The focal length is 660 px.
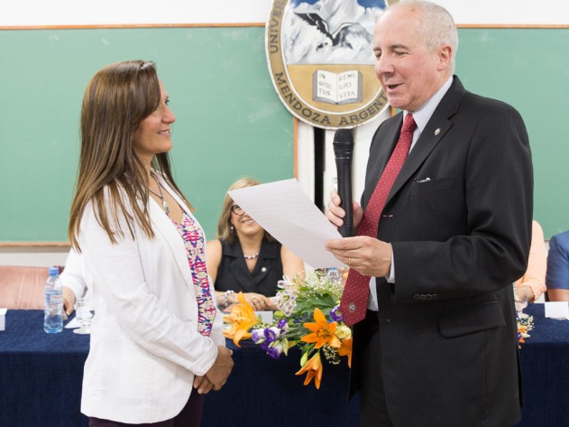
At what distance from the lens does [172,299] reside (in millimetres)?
1511

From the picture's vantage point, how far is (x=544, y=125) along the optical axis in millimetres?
3796

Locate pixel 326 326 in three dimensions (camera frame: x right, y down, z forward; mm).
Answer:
(121, 320, 1883)

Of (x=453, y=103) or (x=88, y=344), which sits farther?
(x=88, y=344)

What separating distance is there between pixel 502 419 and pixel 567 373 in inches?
31.7

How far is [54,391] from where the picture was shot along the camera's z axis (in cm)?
210

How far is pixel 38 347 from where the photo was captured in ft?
6.99

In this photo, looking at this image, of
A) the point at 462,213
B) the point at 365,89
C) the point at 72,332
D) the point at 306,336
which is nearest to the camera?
the point at 462,213

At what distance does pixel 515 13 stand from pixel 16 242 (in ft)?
10.5

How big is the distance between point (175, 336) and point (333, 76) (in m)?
2.58

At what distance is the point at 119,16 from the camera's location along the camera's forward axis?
3780 mm

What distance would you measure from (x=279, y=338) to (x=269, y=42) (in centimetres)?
222

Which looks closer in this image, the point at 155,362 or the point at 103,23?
the point at 155,362

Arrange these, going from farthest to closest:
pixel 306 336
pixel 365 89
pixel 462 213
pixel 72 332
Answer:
pixel 365 89 > pixel 72 332 > pixel 306 336 > pixel 462 213

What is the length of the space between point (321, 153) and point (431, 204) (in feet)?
8.34

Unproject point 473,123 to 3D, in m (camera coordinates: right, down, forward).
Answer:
(0.39, -0.19, 1.35)

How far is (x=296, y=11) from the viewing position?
3727mm

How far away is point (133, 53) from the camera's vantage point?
3793mm

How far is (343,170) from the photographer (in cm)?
141

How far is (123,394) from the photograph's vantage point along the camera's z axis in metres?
1.45

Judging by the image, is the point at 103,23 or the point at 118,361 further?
the point at 103,23

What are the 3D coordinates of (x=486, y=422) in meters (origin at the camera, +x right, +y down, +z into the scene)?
(0.43, 0.44, 1.39)

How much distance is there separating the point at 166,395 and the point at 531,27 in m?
3.19
